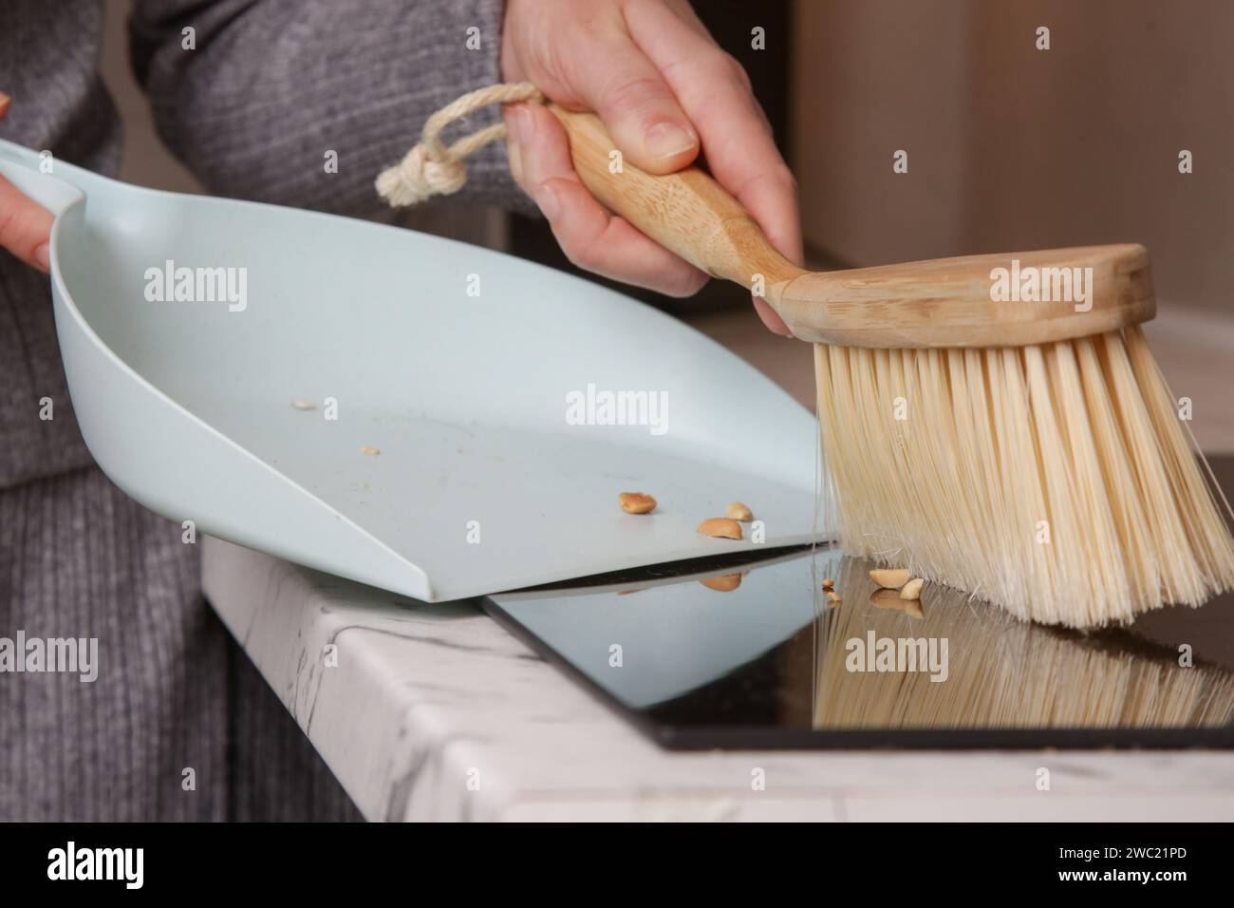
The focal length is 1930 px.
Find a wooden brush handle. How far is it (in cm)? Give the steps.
Position in the image: (880, 288)
Endpoints: (584, 184), (1147, 317)
Span in pixels = √((1147 - 584)² + (317 - 184)²) = 578 px
True span ≈ 20.7 cm
Depth = focal length × true span / span in pixels = 1930 × 20.7 / 578 = 69.1 cm
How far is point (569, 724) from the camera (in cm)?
60.3
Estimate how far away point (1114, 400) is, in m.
0.684
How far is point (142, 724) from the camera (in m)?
0.960
